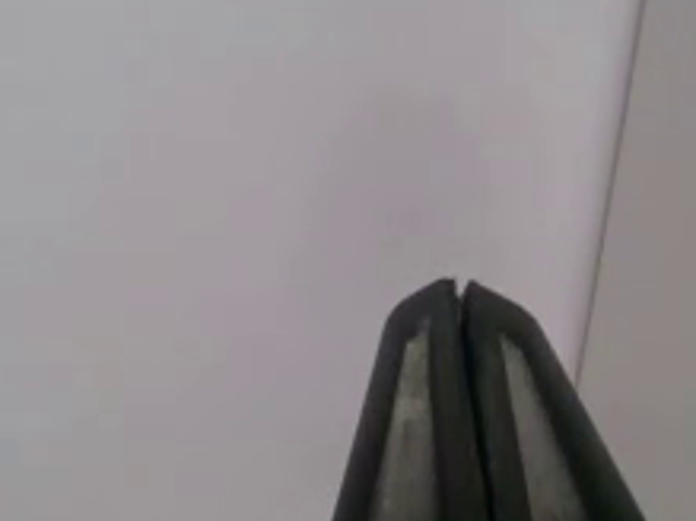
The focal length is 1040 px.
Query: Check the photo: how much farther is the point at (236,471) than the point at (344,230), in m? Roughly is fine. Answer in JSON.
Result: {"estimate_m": 0.15}
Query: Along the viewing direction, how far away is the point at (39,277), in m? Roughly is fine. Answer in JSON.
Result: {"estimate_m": 0.76}
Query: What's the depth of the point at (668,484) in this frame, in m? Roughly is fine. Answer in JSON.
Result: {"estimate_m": 0.60}
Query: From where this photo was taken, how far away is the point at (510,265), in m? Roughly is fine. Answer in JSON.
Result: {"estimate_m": 0.76}
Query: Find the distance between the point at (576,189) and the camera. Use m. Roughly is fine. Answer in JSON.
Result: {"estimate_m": 0.73}
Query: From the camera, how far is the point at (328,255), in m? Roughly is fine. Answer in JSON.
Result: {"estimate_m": 0.76}
